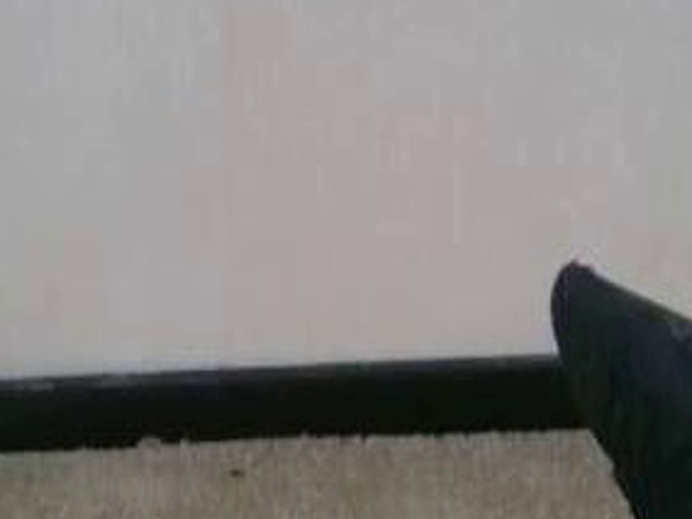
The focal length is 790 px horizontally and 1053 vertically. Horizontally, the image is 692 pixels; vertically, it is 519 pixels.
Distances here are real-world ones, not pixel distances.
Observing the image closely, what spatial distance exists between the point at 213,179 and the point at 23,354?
18.7cm

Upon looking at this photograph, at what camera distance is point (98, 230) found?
21.74 inches

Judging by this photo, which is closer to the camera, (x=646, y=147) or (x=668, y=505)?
(x=668, y=505)

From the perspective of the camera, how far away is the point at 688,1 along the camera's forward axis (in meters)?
0.564

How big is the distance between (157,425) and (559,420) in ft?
1.041

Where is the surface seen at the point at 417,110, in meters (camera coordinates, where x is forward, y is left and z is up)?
(0.560, -0.045, 0.076)

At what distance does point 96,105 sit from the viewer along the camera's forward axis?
0.518m

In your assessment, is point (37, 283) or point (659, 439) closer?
point (659, 439)

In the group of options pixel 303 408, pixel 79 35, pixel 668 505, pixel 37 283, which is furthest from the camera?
pixel 303 408

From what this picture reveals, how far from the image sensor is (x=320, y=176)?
567 mm

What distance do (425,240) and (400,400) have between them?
0.342 ft

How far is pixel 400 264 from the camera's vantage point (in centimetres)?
60.5

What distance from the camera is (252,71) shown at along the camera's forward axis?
529 mm

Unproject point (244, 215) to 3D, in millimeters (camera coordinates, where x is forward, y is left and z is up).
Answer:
(568, 74, 24)

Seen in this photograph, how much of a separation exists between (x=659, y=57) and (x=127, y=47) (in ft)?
1.150

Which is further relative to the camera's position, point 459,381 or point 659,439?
point 459,381

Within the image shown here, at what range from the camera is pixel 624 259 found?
63.3 cm

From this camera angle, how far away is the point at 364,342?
627 mm

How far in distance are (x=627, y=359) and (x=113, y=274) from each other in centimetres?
49.9

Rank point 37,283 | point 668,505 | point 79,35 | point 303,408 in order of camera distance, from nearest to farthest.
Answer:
point 668,505 < point 79,35 < point 37,283 < point 303,408

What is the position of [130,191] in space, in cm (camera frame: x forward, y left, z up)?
(54.5, 15.3, 3.7)

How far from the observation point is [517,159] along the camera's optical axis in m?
0.587

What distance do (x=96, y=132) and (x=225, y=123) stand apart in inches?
3.52
